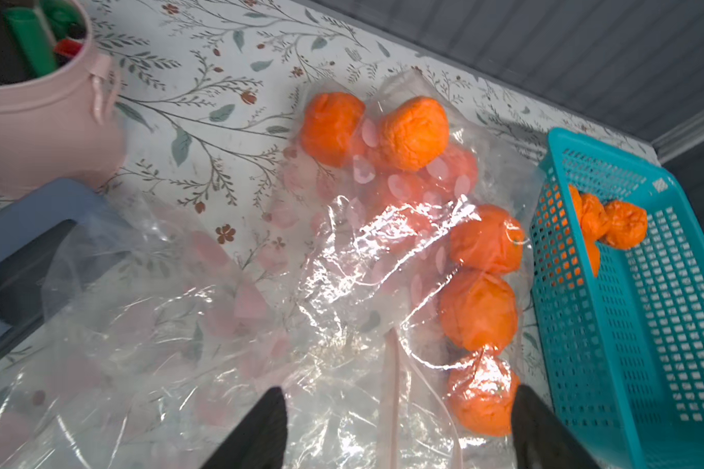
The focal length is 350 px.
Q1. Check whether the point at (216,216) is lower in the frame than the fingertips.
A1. No.

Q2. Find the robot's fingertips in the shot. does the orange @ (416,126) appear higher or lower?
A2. The orange @ (416,126) is higher in the shot.

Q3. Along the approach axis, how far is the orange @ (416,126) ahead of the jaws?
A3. Approx. 23.1 cm.

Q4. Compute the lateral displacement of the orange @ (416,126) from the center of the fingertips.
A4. About 1.6 cm to the right, I think.

